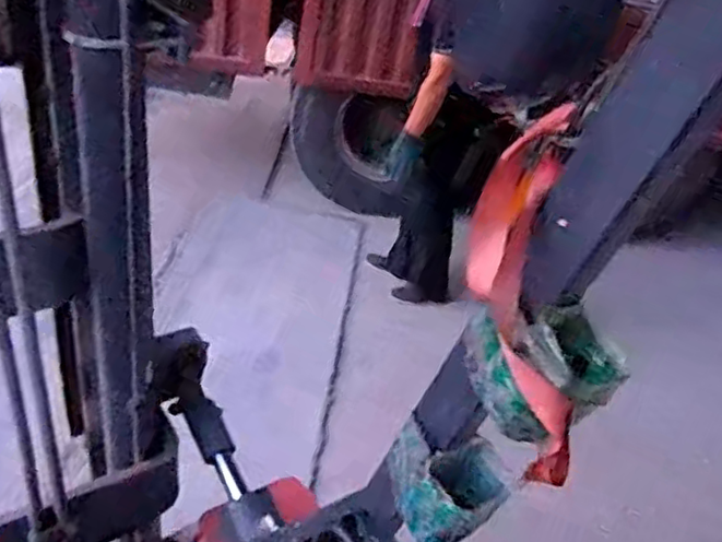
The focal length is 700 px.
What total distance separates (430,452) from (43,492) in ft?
1.913

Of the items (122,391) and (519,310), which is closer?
(519,310)

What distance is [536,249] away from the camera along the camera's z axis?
22.38 inches

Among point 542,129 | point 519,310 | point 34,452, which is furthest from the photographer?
point 34,452

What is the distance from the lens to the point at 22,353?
901 mm

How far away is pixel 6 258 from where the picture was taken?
32.24 inches

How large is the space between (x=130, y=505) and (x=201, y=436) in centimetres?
16.4

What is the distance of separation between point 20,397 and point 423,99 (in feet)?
7.466

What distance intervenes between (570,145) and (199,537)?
1.224m

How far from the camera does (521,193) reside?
55.8cm

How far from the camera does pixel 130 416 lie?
1.082 meters

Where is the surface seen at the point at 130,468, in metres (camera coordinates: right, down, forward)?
(-0.365, 0.312, 1.112)

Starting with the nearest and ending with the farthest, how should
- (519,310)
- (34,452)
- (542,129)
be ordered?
(542,129) < (519,310) < (34,452)

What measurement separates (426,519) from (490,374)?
0.820 feet

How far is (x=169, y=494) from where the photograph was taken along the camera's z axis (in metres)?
1.185

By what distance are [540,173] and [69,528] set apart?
2.984 feet

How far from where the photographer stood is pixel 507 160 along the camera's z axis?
1.823 feet

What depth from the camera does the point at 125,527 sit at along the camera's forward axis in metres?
1.160

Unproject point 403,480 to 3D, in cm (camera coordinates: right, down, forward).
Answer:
(4.8, 23.5, 78.7)

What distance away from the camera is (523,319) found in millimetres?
591

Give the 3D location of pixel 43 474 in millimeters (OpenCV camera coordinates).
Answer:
(-444, 285, 981)

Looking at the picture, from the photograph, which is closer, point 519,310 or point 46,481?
point 519,310
